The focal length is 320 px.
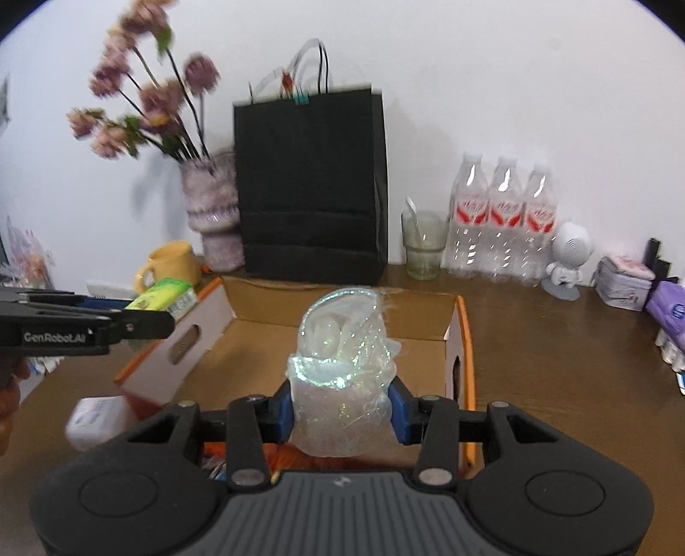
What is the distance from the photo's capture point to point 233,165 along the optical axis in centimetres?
53.8

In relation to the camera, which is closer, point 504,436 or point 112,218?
point 504,436

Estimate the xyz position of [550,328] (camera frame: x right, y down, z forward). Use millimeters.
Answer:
(314, 32, 414)

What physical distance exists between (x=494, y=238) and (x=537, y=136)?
21.2 cm

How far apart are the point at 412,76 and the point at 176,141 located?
0.443m

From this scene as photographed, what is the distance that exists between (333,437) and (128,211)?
979 millimetres

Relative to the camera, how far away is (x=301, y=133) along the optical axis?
44.5 centimetres

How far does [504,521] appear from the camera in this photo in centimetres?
4.0

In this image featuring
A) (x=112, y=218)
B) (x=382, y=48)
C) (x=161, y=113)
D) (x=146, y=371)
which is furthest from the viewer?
(x=112, y=218)

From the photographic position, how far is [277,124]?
0.449 m

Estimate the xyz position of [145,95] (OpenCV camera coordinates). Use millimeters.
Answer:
(-316, -337, 346)

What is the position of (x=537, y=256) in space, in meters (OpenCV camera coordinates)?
(0.350, -0.092, 0.498)

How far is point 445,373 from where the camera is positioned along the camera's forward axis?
0.355 meters

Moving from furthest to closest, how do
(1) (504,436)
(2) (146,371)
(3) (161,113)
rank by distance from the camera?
1. (3) (161,113)
2. (2) (146,371)
3. (1) (504,436)

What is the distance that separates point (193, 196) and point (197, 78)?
233mm

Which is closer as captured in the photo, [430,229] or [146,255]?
[430,229]

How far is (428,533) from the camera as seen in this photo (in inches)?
1.58

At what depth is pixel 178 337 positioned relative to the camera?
0.353 metres

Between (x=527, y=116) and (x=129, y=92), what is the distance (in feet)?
3.055

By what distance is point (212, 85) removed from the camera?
38.6 cm

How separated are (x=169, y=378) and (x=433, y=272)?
45.6 cm

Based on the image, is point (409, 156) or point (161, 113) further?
point (409, 156)

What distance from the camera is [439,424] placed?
0.079 metres
